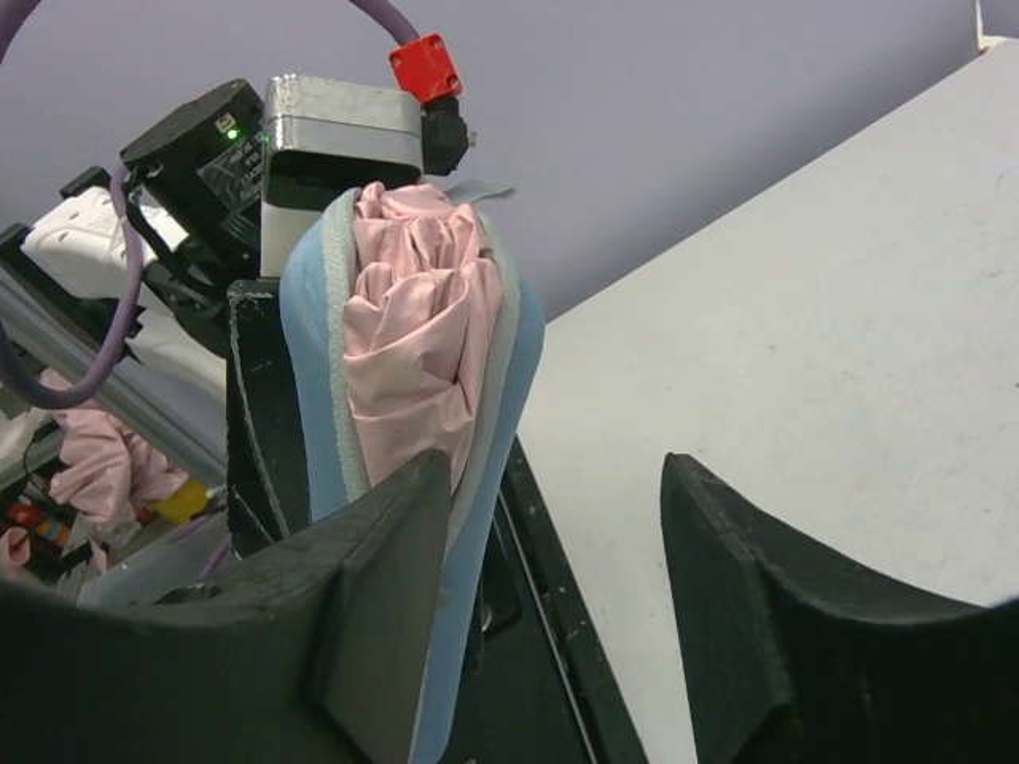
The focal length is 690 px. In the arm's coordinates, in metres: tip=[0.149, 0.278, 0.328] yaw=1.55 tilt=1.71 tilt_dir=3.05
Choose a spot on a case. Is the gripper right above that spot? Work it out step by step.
Case: pixel (491, 417)
Spot straight below the gripper: below the picture
Error right in the picture: about -0.012 m
Error up in the picture: about 0.014 m
Picture right, in the arm's axes = (cos(yaw), sin(yaw)) = (cos(1.55), sin(1.55)) = (0.021, 1.000)
Picture up, in the arm's axes = (-sin(yaw), cos(yaw)) = (-1.000, 0.021)
Move = error right * picture right + error up * picture up = -0.012 * (0.021, 1.000) + 0.014 * (-1.000, 0.021) = (-0.014, -0.012) m
Target = tip + move = (0.149, 0.278) + (-0.014, -0.012) = (0.135, 0.266) m
Distance to move = sqrt((-0.014)^2 + (-0.012)^2) = 0.018 m
Lined up (within 0.02 m)? 0.018 < 0.02, so yes
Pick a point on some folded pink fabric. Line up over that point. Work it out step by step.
Folded pink fabric: pixel (416, 319)
Spot straight below the gripper: below the picture
Error right in the picture: about -0.011 m
Error up in the picture: about 0.012 m
Picture right, in the arm's axes = (cos(yaw), sin(yaw)) = (cos(1.55), sin(1.55)) = (0.021, 1.000)
Picture up, in the arm's axes = (-sin(yaw), cos(yaw)) = (-1.000, 0.021)
Move = error right * picture right + error up * picture up = -0.011 * (0.021, 1.000) + 0.012 * (-1.000, 0.021) = (-0.012, -0.011) m
Target = tip + move = (0.149, 0.278) + (-0.012, -0.011) = (0.137, 0.267) m
Distance to move = sqrt((-0.012)^2 + (-0.011)^2) = 0.016 m
Lined up before the move (within 0.02 m)? 0.016 < 0.02, so yes
